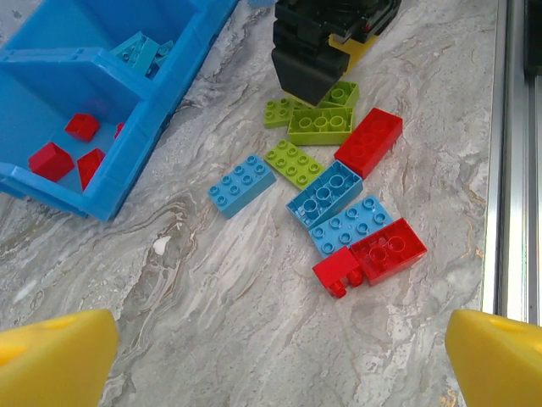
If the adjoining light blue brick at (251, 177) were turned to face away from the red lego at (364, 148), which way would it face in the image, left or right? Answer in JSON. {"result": "left"}
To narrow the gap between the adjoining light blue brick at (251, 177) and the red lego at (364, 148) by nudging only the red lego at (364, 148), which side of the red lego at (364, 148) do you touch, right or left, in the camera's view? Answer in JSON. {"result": "right"}
